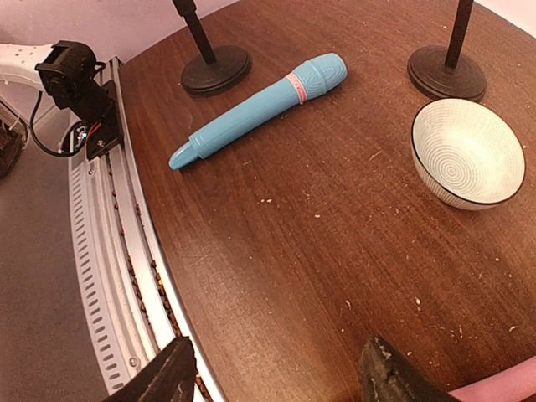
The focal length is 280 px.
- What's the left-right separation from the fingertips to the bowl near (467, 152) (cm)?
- 19.2 centimeters right.
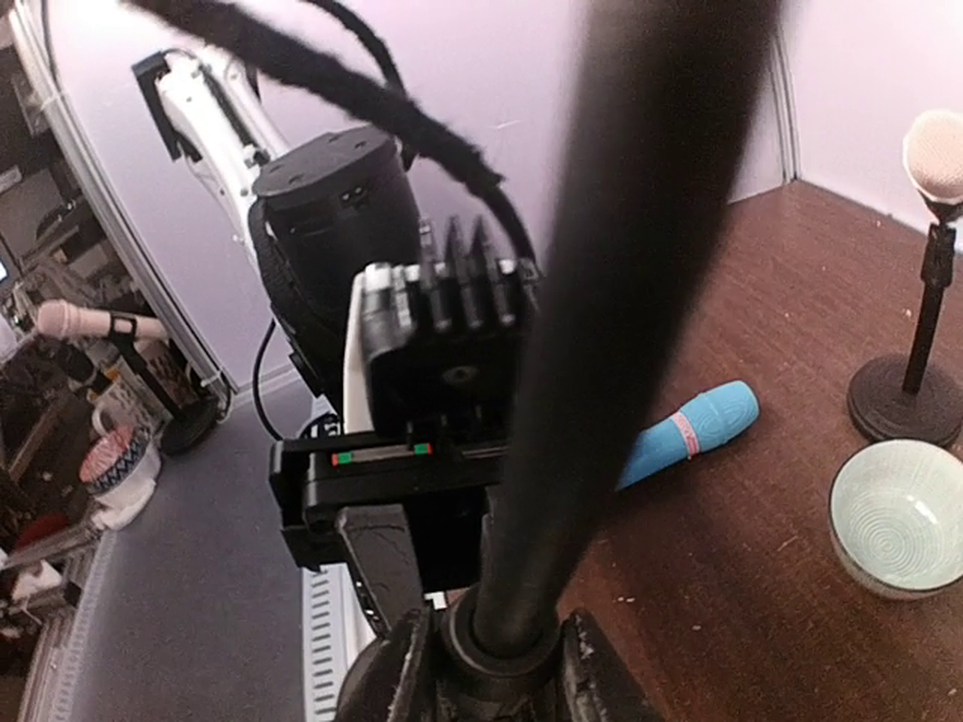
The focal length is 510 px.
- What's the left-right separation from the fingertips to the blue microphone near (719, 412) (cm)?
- 17.6 centimeters right.
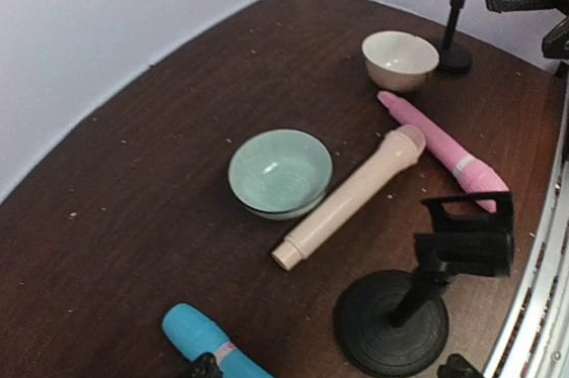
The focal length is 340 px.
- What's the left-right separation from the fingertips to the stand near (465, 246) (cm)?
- 5.9 centimeters right.
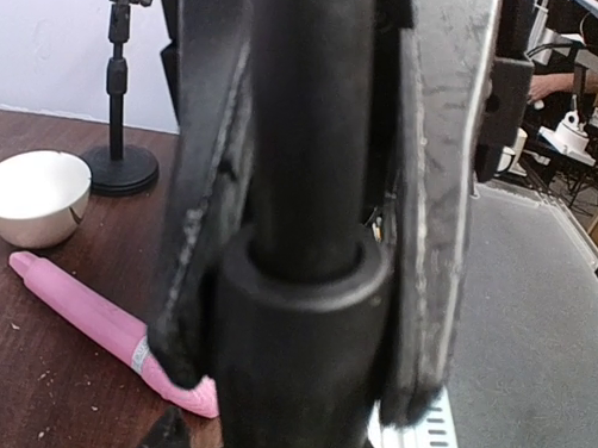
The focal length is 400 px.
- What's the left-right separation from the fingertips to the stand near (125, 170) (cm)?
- 15.7 centimeters left.
